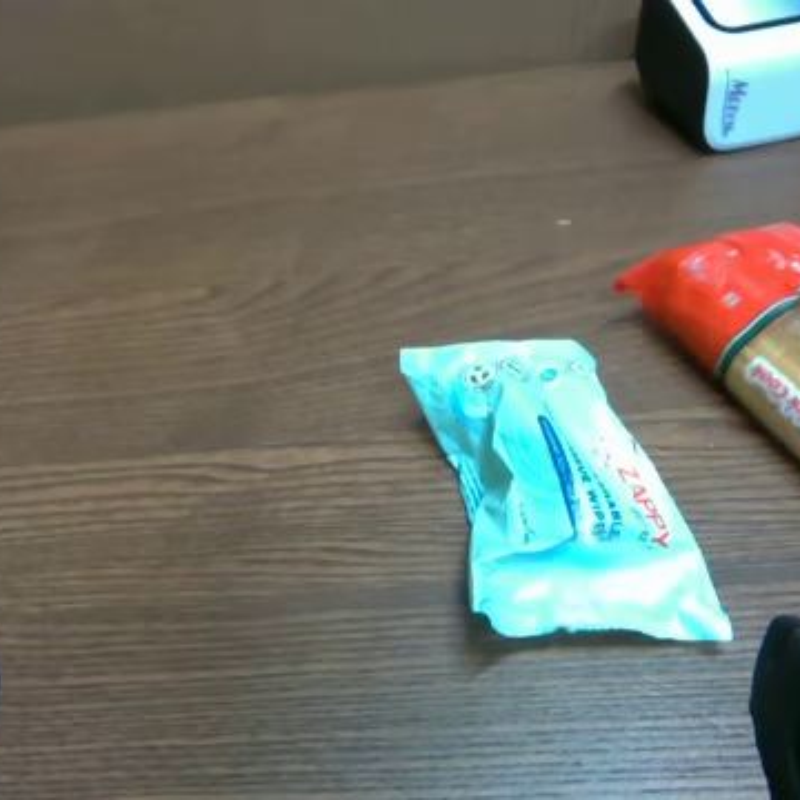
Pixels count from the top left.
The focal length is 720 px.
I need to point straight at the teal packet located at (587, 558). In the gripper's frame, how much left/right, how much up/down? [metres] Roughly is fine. Right: 0.07m, down: 0.08m
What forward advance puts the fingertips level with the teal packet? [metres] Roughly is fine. Roughly 0.12m
